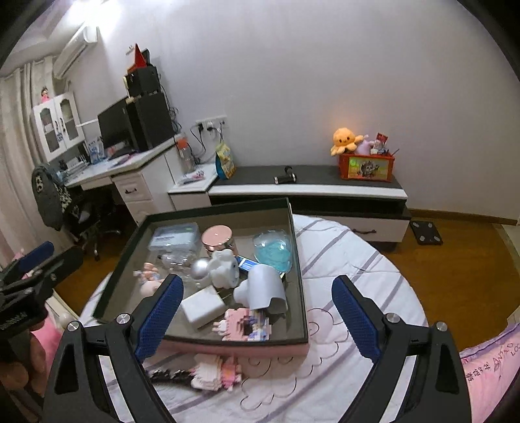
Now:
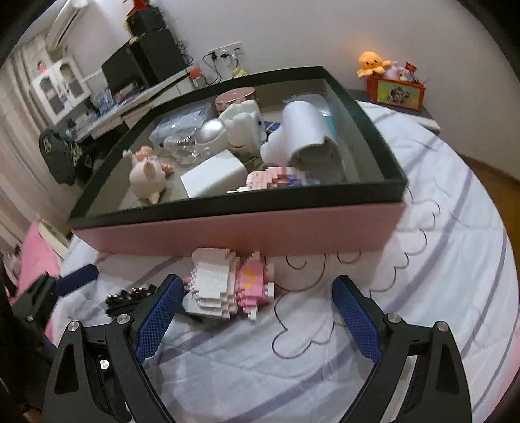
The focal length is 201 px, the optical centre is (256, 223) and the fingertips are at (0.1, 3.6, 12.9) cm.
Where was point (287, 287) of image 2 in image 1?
[249, 375]
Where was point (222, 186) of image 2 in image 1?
[209, 316]
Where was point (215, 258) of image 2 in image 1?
[209, 361]
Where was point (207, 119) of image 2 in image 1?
[196, 246]
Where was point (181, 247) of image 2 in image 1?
[187, 351]
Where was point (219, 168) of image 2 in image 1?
[206, 303]
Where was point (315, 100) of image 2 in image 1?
[277, 236]
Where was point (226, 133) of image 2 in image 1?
[211, 275]
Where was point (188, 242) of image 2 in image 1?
[192, 350]
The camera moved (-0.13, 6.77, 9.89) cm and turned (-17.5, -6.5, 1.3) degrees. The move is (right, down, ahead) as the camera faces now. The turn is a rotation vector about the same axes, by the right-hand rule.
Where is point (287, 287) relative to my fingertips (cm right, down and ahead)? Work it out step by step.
Same point in image 1: (249, 375)
Lens distortion: too large to triangulate
Depth by eye ≈ 11.5 cm
Right of the camera ≈ 1.9 cm
Down from the camera ≈ 3.8 cm
From the fingertips = (right, down, depth) - fingertips = (1.9, 3.8, 11.5) - (0.1, 3.6, 12.9) = (1.8, 0.2, -1.4) cm
Between the fingers? yes
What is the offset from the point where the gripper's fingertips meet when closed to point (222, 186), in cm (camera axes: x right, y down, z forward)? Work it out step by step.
Same point in image 1: (209, 316)
Lens distortion: too large to triangulate
Depth by eye ≈ 15.1 cm
Right of the camera = (x - centre x) * depth / focal length = (222 - 256) * 15.1 / 201 = -2.6 cm
Down from the camera = (y - centre y) * depth / focal length = (186 - 223) * 15.1 / 201 = -2.8 cm
From the fingertips = (right, down, depth) - fingertips = (-2.6, -2.8, 15.1) - (0.1, 3.6, 12.9) = (-2.7, -6.4, 2.2) cm
Between the fingers? no
